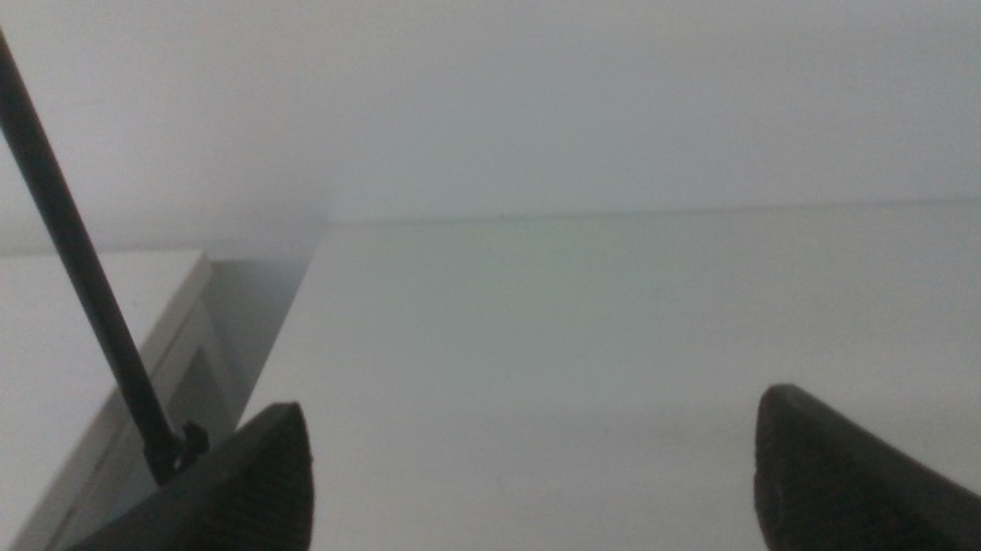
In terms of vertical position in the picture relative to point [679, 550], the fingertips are further up.
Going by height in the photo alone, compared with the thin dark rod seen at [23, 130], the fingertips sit lower.
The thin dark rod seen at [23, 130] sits 414 mm from the gripper's fingertips.
